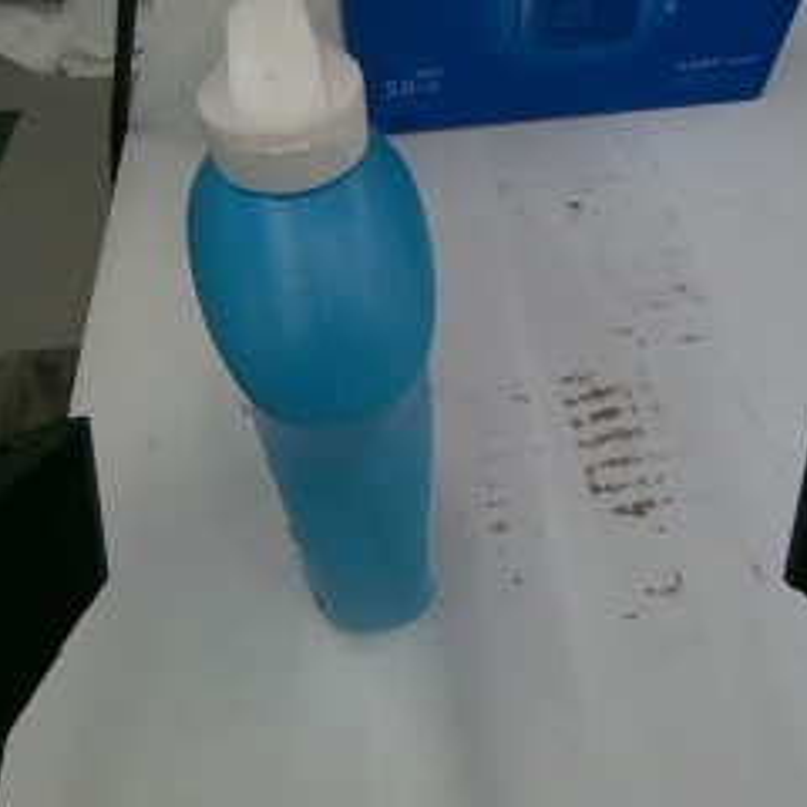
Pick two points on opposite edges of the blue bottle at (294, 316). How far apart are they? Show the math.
Real size ≈ 4.8 cm
Edge pixels: (206, 325), (433, 304)
Apparent size = √((433 - 206)² + (325 - 304)²) = 228 px
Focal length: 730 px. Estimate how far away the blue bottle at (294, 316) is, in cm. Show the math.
Depth = focal length · real size / apparent size = 730 · 4.8 / 228 = 15.4 cm
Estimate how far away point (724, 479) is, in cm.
29.1
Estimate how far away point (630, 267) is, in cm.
36.1
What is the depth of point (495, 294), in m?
0.357
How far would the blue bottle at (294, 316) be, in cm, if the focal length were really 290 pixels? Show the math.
Depth = focal length · real size / apparent size = 290 · 4.8 / 228 = 6.1 cm
